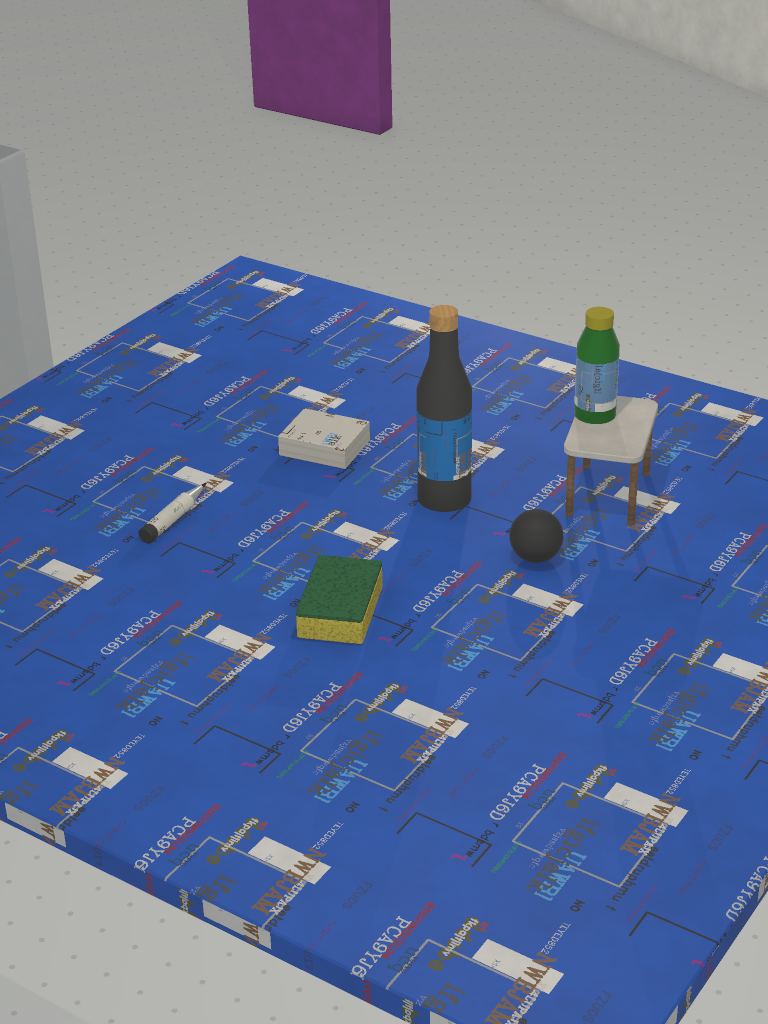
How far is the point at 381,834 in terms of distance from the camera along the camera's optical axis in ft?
5.177

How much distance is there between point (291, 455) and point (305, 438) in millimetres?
29

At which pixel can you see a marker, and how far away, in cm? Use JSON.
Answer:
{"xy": [169, 514], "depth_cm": 198.7}

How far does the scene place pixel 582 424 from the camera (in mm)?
1985

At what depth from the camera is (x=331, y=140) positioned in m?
4.865

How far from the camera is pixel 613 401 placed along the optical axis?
197.9cm

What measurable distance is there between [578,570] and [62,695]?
0.549 m

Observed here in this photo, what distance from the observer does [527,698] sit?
5.681 ft

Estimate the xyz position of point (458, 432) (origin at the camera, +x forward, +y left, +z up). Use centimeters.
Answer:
(195.9, -8.0, 8.5)

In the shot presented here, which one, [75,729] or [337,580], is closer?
[75,729]

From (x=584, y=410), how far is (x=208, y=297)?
696 mm

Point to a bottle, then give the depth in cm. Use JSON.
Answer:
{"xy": [597, 368], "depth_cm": 194.8}

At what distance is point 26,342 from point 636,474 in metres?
1.692

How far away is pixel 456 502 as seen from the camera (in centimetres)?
200.6

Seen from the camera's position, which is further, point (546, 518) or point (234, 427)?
point (234, 427)

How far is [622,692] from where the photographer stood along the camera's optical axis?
173.6cm

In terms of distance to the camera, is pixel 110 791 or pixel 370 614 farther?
pixel 370 614

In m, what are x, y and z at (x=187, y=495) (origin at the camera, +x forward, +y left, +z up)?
(2.016, 0.217, 0.018)

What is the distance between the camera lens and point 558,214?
4.423 meters
